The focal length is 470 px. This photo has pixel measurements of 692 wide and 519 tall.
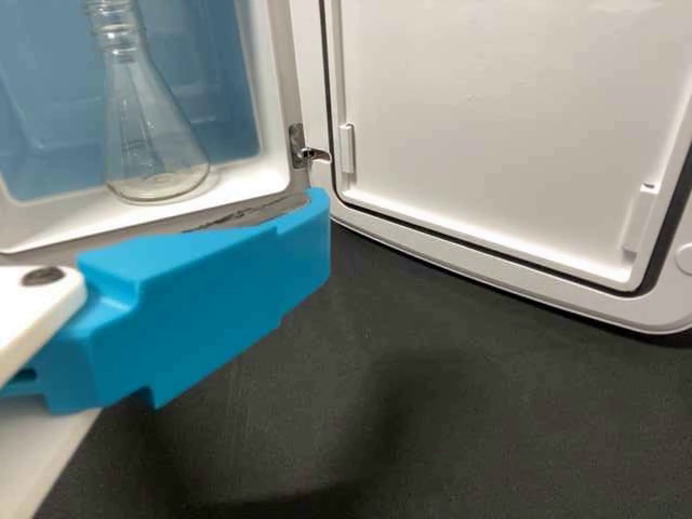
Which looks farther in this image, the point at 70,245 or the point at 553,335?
the point at 70,245

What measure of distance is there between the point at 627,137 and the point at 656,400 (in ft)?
0.397

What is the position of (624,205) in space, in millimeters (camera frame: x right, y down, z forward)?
(132, -26, 223)

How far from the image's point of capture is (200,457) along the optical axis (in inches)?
8.53

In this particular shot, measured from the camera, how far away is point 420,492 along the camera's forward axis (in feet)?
0.640

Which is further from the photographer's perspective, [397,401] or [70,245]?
[70,245]

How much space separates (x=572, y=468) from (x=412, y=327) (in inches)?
4.11

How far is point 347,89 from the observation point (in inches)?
12.01

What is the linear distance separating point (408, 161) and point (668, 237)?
14.3cm

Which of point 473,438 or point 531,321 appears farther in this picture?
point 531,321

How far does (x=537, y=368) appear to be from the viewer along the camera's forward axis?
9.51 inches

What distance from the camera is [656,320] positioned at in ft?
0.777

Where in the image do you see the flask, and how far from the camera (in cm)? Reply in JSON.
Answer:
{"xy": [146, 120], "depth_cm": 35.6}

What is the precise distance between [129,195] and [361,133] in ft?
0.621

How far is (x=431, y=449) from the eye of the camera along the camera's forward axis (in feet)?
0.690

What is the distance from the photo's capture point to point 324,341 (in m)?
0.270

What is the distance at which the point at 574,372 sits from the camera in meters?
0.238

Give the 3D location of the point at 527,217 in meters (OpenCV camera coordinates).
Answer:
(0.101, -0.023, 0.259)
